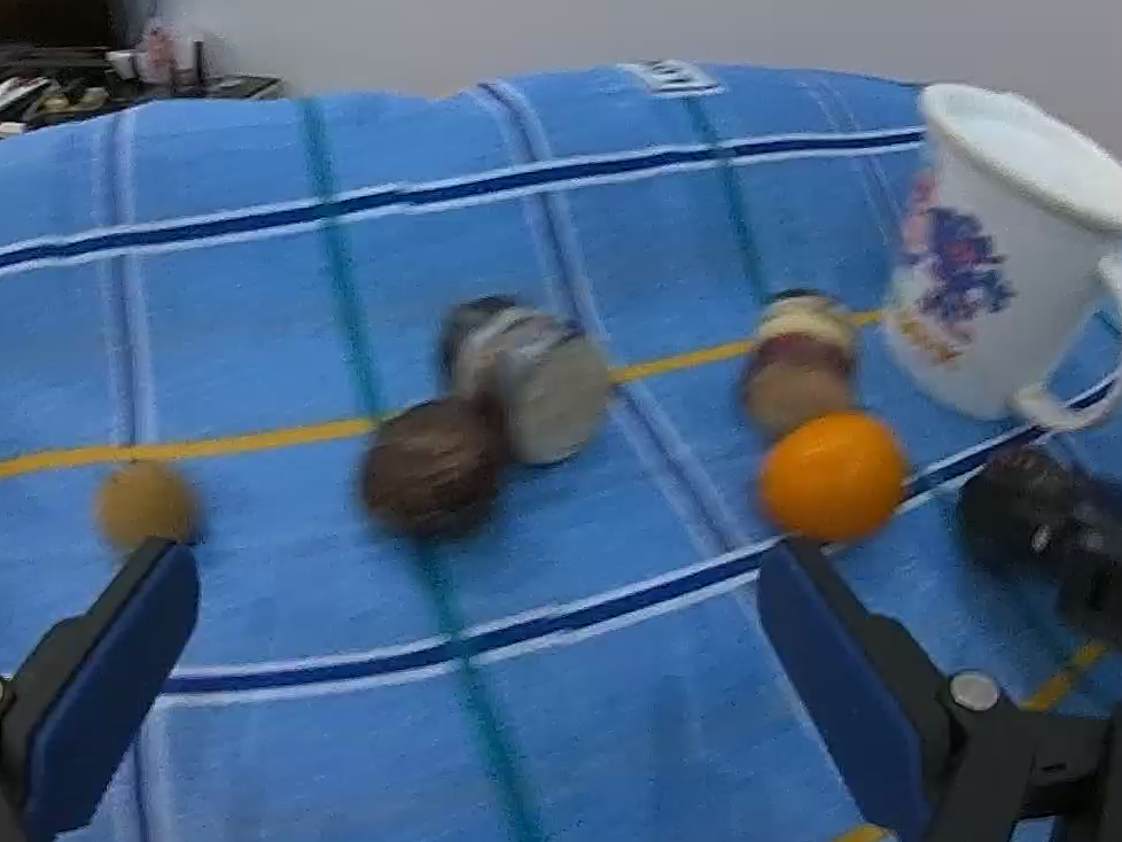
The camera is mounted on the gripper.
Between the small tan fruit at column 142, row 504 and the blue checked cloth, the one more in the foreground is the blue checked cloth.
The dark brown fruit at column 431, row 482 is approximately 35 mm in width.
The segment joining the small tan fruit at column 142, row 504 and the blue checked cloth at column 498, row 768 has a length of 108 mm.
